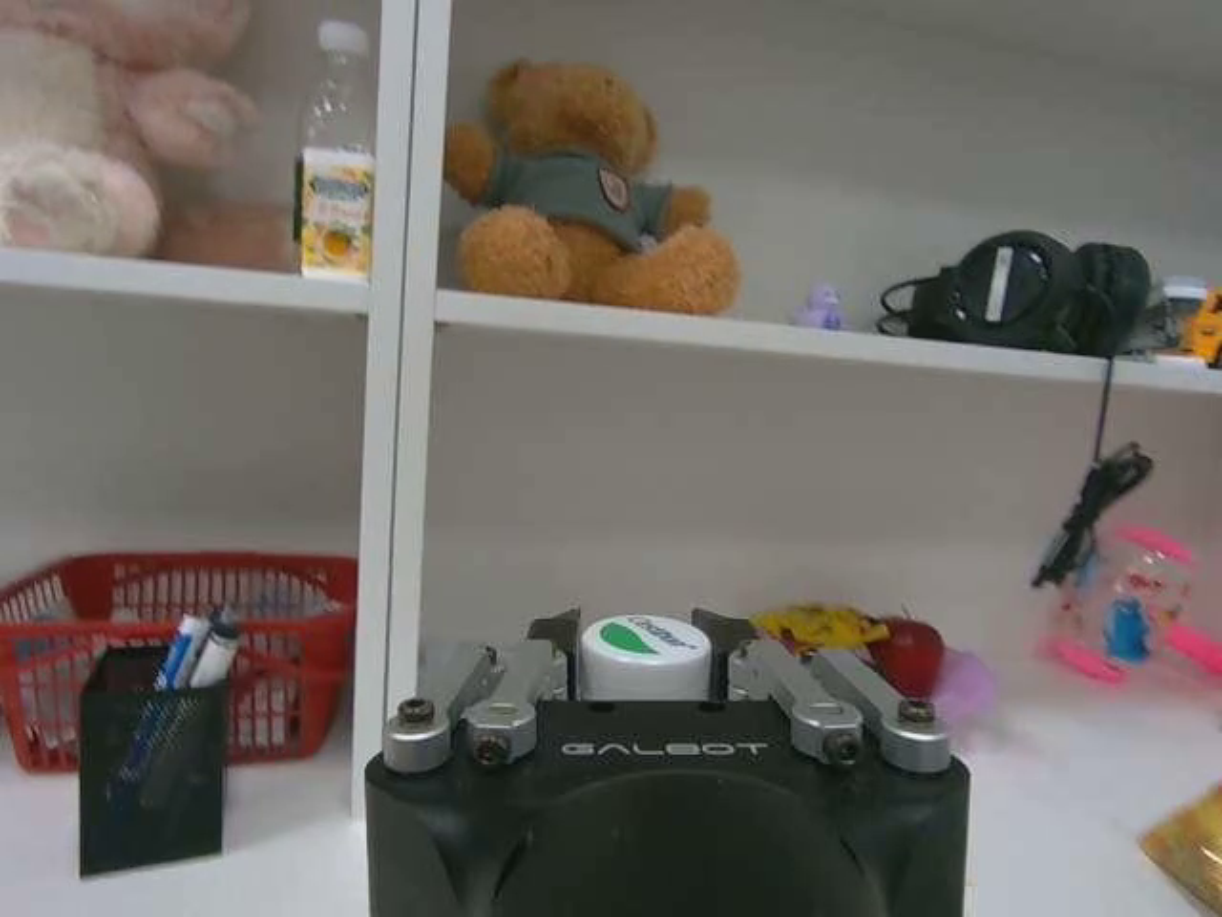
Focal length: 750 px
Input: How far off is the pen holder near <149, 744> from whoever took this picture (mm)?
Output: 418 millimeters
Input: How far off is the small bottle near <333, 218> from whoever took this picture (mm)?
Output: 458 millimeters
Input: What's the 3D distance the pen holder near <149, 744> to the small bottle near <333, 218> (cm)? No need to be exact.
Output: 32 centimeters
